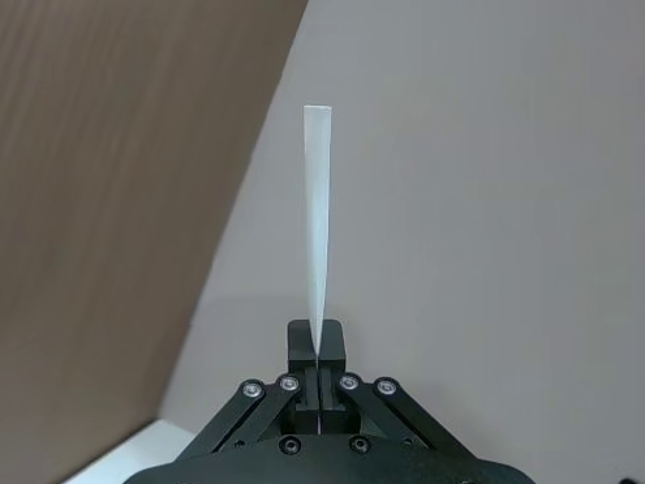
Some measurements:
Operator: What's the z-distance of the surface at (25, 63) from the camera? No need to be exact. Spell it out.
Robot: Thirty-one centimetres
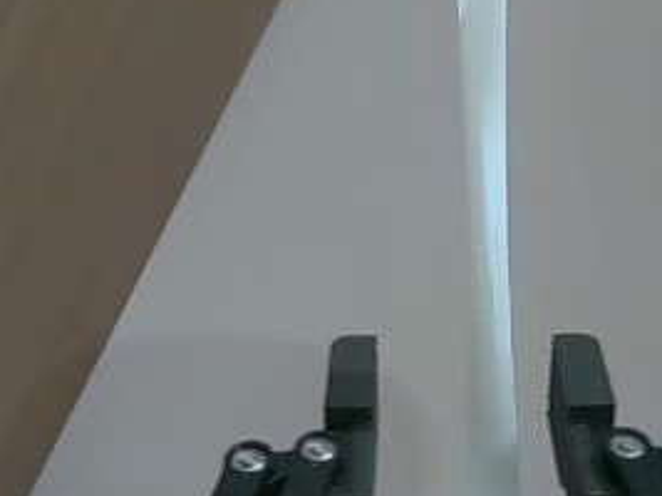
Operator: What's the z-distance of the surface at (311, 246) from the camera? No need to be exact. Spell it out.
Robot: Sixty-seven centimetres
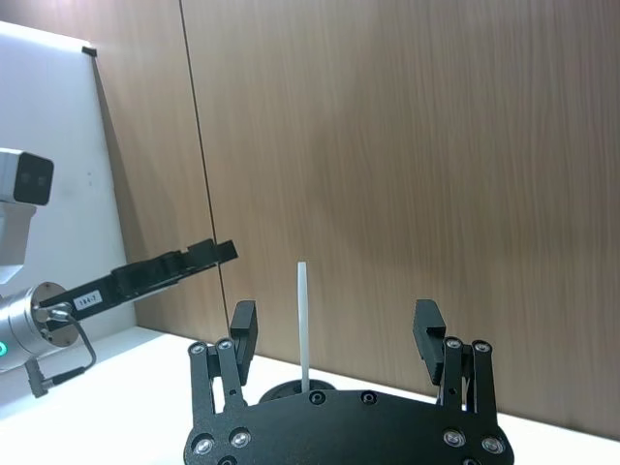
Operator: What's the z-distance of the surface at (232, 105) from the camera? No need to be exact. Spell it out.
Robot: Sixty-two centimetres
